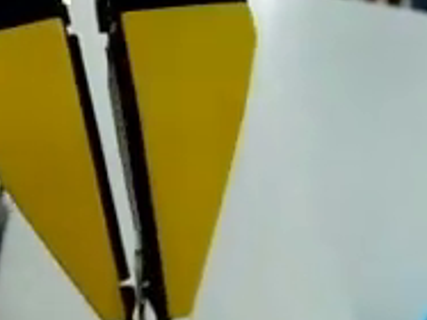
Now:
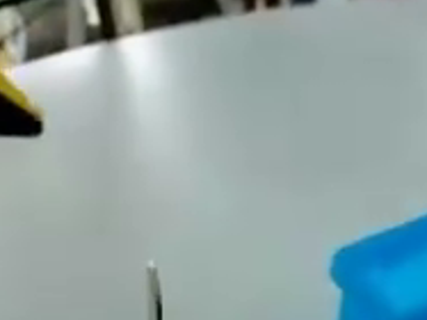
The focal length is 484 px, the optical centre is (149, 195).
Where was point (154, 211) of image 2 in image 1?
[277, 154]
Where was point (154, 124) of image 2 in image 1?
[285, 75]
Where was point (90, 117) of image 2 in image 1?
hidden
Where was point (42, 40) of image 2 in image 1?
out of view
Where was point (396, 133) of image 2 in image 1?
out of view
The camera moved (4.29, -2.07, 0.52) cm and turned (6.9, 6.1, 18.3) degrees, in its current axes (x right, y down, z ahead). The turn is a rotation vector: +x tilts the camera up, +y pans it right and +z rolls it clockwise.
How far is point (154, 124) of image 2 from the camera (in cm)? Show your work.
Match in image 1: (285, 75)
Lens distortion: too large to triangulate
Depth by eye: about 43.9 cm
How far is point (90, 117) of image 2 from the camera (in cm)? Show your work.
Match in image 1: hidden, so can't triangulate
Depth by eye: about 47.8 cm
